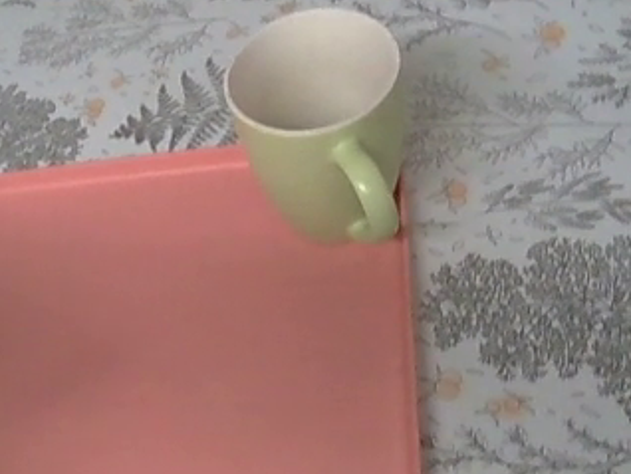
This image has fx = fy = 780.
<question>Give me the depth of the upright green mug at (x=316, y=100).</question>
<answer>Depth: 41.5 centimeters.</answer>
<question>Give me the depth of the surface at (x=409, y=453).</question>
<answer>Depth: 35.6 centimeters.</answer>
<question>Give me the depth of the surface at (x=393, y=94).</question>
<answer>Depth: 35.9 centimeters.</answer>
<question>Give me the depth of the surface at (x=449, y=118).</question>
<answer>Depth: 48.0 centimeters.</answer>
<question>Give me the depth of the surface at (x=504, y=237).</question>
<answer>Depth: 42.6 centimeters.</answer>
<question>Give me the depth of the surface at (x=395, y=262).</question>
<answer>Depth: 42.3 centimeters.</answer>
